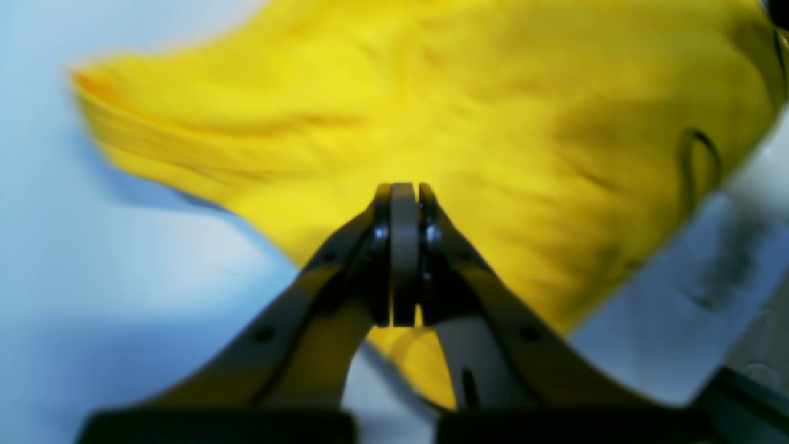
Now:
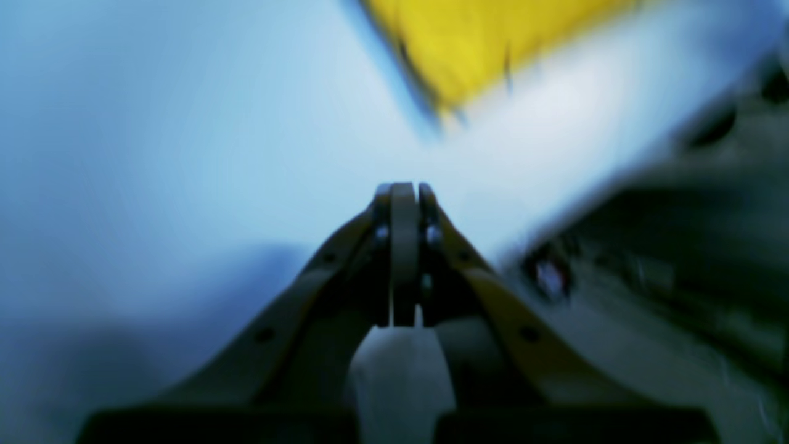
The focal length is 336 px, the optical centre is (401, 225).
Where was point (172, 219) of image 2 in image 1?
out of view
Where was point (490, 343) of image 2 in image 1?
on the gripper
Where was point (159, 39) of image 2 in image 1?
hidden
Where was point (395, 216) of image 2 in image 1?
on the gripper
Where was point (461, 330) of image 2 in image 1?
on the gripper
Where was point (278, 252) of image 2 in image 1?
out of view
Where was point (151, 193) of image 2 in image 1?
out of view
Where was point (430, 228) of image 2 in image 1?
on the gripper
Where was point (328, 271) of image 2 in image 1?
on the gripper
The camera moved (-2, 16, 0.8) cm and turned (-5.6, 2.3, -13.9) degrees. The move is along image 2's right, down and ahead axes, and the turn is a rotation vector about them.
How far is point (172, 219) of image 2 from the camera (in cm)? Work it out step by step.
Match in image 1: out of view, so can't triangulate
Depth by eye ≈ 19.7 cm
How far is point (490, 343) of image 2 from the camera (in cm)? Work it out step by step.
Match in image 1: it moves with the camera, so can't triangulate
Depth by eye ≈ 6.4 cm
